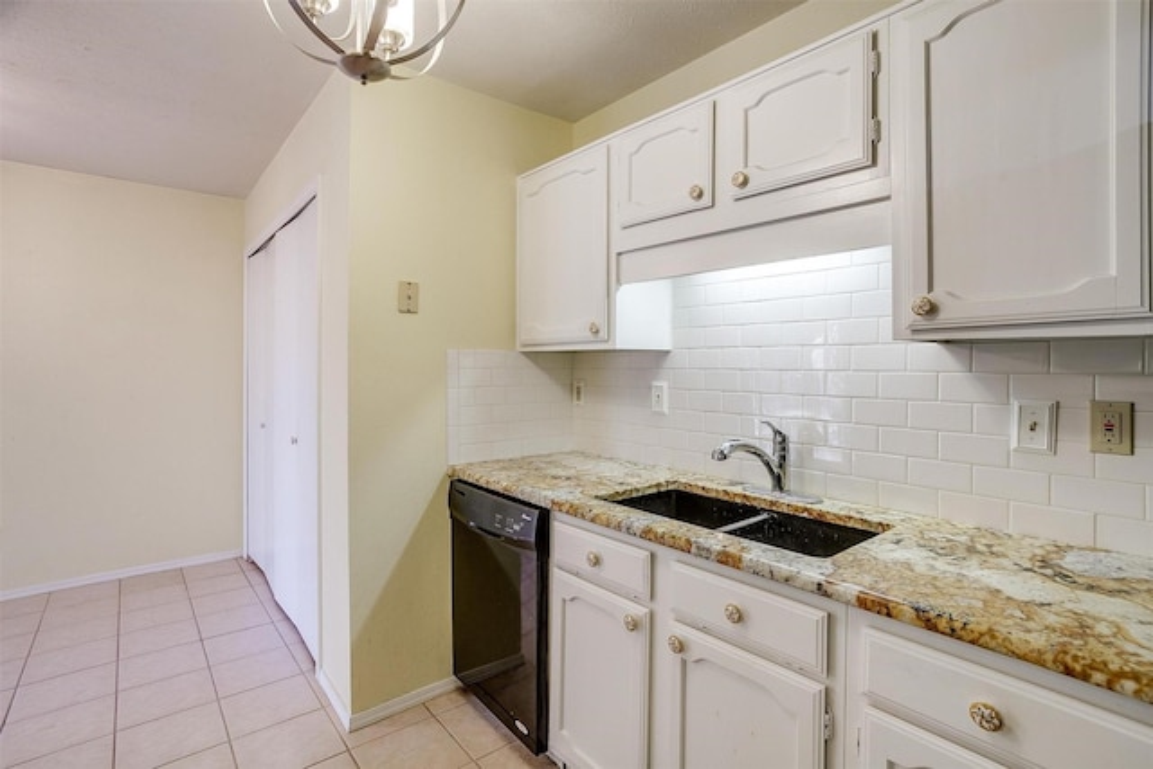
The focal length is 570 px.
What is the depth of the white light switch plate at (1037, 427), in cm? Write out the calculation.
Edges: (1034, 400), (1034, 452)
True size ≈ 11.7 cm
Size in pixels = 452 - 400 = 52 px
Distance = focal length * true size / size in pixels = 570 * 11.7 / 52 = 128.2 cm
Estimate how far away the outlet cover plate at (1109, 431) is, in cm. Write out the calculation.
Edges: (1111, 400), (1111, 455)
True size ≈ 11.3 cm
Size in pixels = 455 - 400 = 55 px
Distance = focal length * true size / size in pixels = 570 * 11.3 / 55 = 117.1 cm
